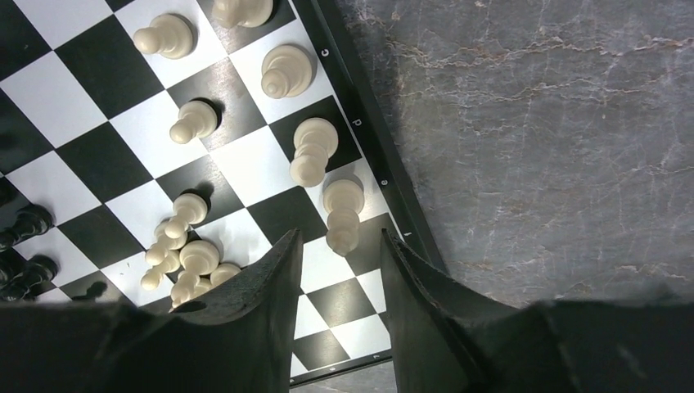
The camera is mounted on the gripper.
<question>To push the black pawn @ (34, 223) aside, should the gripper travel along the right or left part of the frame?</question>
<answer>Left.</answer>
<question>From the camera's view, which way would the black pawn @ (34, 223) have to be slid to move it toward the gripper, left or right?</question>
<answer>Right.</answer>
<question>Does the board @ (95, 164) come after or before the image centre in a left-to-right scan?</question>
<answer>Before.</answer>
